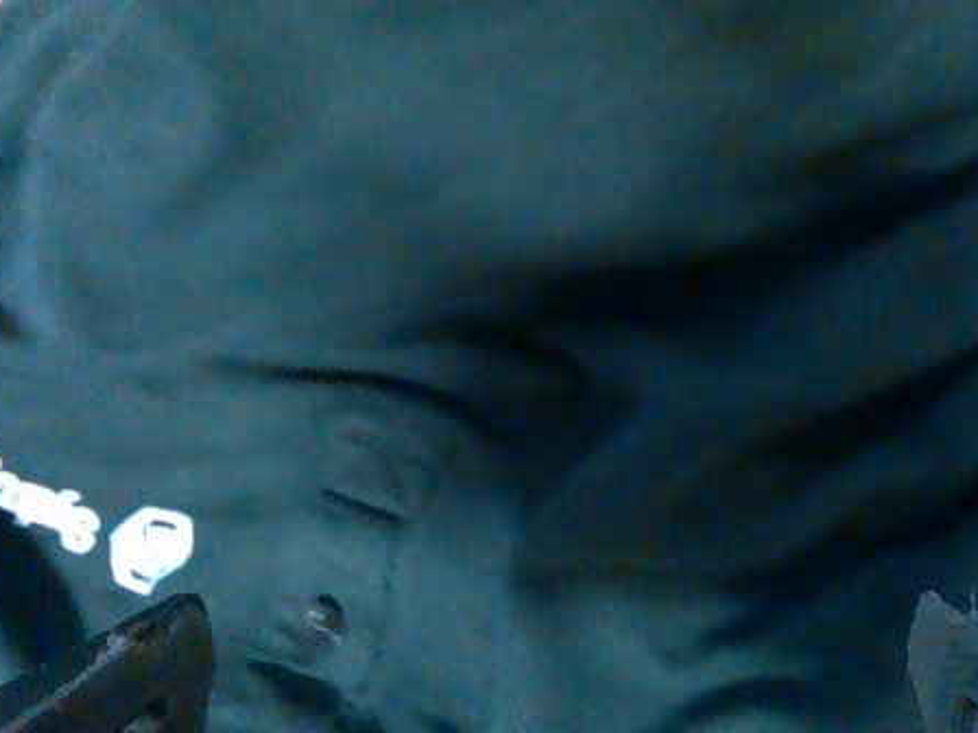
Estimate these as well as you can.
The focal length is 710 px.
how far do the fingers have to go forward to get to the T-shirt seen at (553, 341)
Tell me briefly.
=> 0.086 m.
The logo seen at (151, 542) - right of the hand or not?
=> no
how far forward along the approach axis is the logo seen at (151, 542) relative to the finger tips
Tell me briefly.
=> 0.079 m in the pointing direction.
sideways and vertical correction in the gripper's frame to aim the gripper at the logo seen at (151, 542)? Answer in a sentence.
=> Go 0.106 m left and 0.042 m down.
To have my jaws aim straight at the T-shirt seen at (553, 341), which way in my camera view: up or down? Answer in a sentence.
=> Nudge it up.
